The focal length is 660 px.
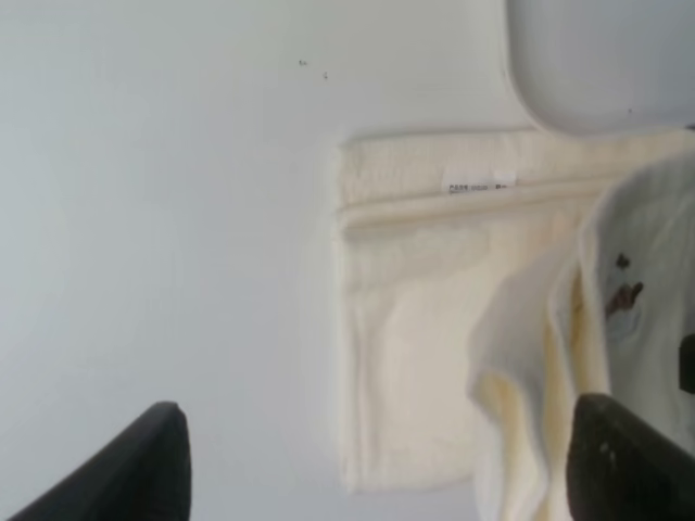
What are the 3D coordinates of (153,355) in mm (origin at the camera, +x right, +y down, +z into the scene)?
(-73, 33, 241)

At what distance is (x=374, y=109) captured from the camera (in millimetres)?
232

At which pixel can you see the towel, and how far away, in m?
(424, 327), 0.256 m

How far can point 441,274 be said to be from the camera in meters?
0.252

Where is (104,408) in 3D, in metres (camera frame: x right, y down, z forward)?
(-0.091, 0.053, 0.243)

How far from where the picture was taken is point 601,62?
24.2 centimetres

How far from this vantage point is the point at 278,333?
0.248m

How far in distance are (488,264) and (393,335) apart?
0.046 metres

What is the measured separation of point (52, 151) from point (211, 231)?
0.056 m

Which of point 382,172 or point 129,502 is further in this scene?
point 382,172

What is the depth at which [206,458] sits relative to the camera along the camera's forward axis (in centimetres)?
25.6

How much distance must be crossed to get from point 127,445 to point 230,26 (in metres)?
0.155

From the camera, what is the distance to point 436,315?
25.6cm

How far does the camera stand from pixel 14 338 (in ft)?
0.755

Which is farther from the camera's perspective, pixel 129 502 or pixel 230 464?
pixel 230 464

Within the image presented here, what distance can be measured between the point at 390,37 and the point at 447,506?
19.0 cm

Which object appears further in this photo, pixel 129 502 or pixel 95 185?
pixel 95 185

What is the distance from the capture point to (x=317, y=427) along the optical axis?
262 millimetres
